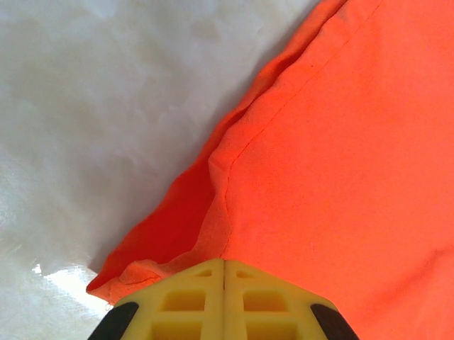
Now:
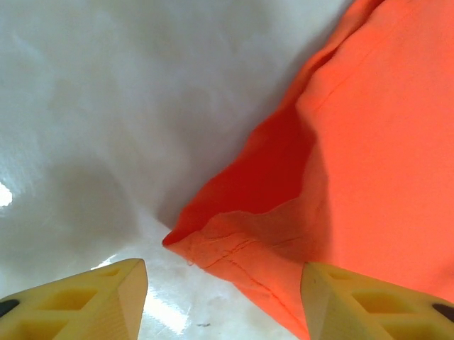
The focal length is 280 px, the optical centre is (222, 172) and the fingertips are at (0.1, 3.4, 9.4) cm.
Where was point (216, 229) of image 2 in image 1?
[132, 276]
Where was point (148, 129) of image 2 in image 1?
[74, 197]
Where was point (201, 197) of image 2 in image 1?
[123, 246]
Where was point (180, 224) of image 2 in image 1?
[103, 271]
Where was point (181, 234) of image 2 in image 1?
[103, 280]
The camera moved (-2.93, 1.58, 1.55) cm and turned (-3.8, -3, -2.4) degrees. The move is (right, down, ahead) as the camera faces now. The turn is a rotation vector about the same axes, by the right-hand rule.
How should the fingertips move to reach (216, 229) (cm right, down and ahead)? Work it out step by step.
Same point in image 1: (132, 276)
Lens distortion: small
Corrected for the turn = (132, 276) rotated by (3.8, 3, 2.4) degrees = (146, 251)
Shift in x = 146 − 216 = -70 px
Pixels from centre = 146 − 222 = -76 px
Depth = (focal length × move right − pixels from centre × move ahead) ÷ shift = (280 × (-2.93) − (-76) × 1.55) ÷ (-70) = (-820.4 − (-117.8)) ÷ (-70) = -702.6 ÷ (-70) = 10.0 cm
Right of the camera = (x − centre x) × depth ÷ focal length = (216 − 222) × 10.0 ÷ 280 = -0.2 cm
Down from the camera = (y − centre y) × depth ÷ focal length = (229 − 172) × 10.0 ÷ 280 = 2.0 cm
Offset = (right, down, depth) − fingertips = (-0.2, 2.0, 10.0) − (0.1, 3.4, 9.4) = (-0.3, -1.4, 0.6) cm
Between the fingers? maybe
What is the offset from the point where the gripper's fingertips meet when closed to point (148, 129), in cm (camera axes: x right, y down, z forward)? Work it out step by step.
Same point in image 1: (74, 197)
Lens distortion: small
Corrected for the turn = (74, 197) rotated by (3.8, 3, 2.4) degrees = (92, 172)
Shift in x = 92 − 148 = -56 px
Pixels from centre = 92 − 222 = -130 px
Depth = (focal length × move right − pixels from centre × move ahead) ÷ shift = (280 × (-2.93) − (-130) × 1.55) ÷ (-56) = (-820.4 − (-201.5)) ÷ (-56) = -618.9 ÷ (-56) = 11.1 cm
Right of the camera = (x − centre x) × depth ÷ focal length = (148 − 222) × 11.1 ÷ 280 = -2.9 cm
Down from the camera = (y − centre y) × depth ÷ focal length = (129 − 172) × 11.1 ÷ 280 = -1.7 cm
Offset = (right, down, depth) − fingertips = (-2.9, -1.7, 11.1) − (0.1, 3.4, 9.4) = (-3.0, -5.1, 1.7) cm
Between the fingers? no
